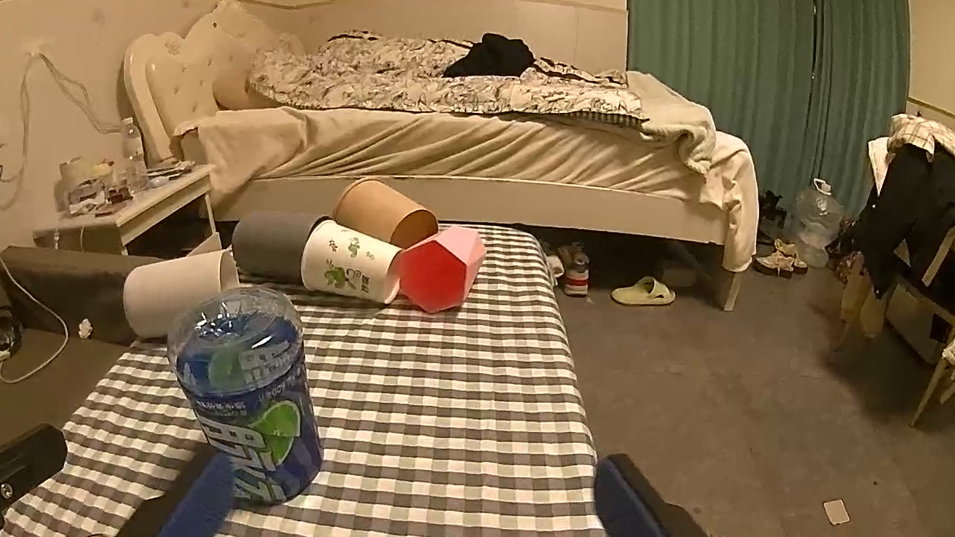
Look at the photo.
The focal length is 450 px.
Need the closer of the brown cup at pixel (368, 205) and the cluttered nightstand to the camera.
brown cup

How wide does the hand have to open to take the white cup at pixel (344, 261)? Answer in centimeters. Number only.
5.9

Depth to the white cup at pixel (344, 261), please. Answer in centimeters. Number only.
39.6

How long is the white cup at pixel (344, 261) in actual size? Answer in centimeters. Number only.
9.0

